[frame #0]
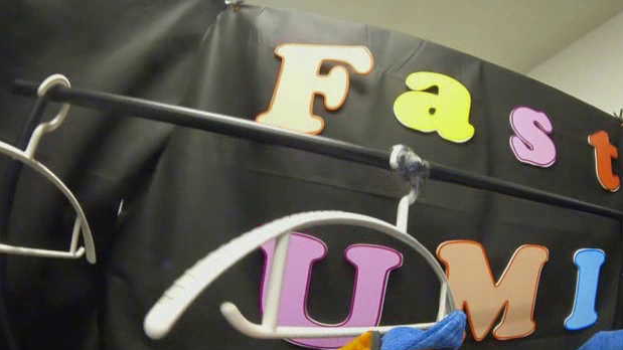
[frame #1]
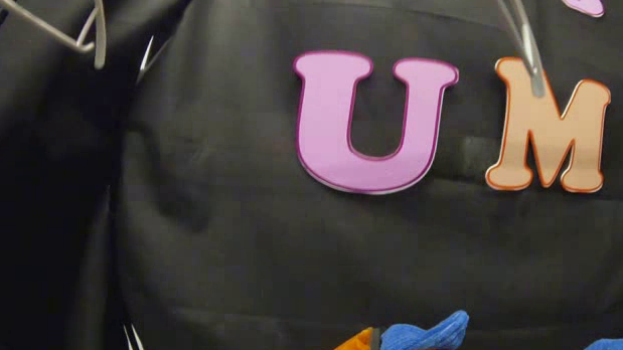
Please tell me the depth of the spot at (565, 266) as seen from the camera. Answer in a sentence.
In camera coordinates, the spot at (565, 266) has a depth of 502 millimeters.
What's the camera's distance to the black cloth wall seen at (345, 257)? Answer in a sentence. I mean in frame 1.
The camera sees the black cloth wall seen at (345, 257) at a depth of 560 millimeters.
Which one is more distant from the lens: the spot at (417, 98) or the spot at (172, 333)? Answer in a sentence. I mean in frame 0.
Between the spot at (172, 333) and the spot at (417, 98), the one that lies farther from the camera is the spot at (417, 98).
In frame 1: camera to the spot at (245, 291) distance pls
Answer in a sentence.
In camera coordinates, the spot at (245, 291) has a depth of 558 millimeters.
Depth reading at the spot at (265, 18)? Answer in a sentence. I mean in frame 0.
Measured from the camera, the spot at (265, 18) is 870 millimeters away.
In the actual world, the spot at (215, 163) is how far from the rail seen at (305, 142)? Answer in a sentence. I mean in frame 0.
The estimated distance from the rail seen at (305, 142) to the spot at (215, 163) is 487 millimeters.
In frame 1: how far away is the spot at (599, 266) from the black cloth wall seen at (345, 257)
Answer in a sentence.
The black cloth wall seen at (345, 257) and the spot at (599, 266) are 577 millimeters apart.
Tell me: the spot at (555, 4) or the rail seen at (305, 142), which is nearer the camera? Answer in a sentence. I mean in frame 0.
Comparing the spot at (555, 4) and the rail seen at (305, 142), the smaller distance from the camera belongs to the rail seen at (305, 142).
